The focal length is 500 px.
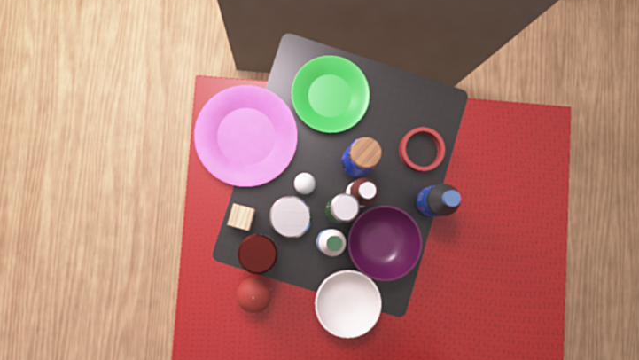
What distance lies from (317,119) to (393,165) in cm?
18.7

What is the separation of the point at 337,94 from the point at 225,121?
0.795 feet

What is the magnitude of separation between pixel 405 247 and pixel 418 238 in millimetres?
43

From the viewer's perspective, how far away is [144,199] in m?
1.819

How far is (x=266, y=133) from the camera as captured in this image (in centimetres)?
103.8

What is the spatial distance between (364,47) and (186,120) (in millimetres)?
725

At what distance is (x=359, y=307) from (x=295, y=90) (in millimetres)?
468

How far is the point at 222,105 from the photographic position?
103.0 cm

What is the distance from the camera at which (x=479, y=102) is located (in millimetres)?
1086

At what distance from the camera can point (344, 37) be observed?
4.983ft

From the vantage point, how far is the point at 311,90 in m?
1.055

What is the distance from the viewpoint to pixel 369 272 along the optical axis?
0.996 meters

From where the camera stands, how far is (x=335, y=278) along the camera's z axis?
1005mm

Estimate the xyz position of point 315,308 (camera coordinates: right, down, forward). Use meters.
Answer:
(-0.007, 0.252, 0.967)

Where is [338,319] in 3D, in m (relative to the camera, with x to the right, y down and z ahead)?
(0.038, 0.286, 1.007)

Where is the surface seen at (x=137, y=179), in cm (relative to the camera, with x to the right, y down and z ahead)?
(-67.4, -0.2, 182.4)

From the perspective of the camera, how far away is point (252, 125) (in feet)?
3.403

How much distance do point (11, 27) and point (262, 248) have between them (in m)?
1.564
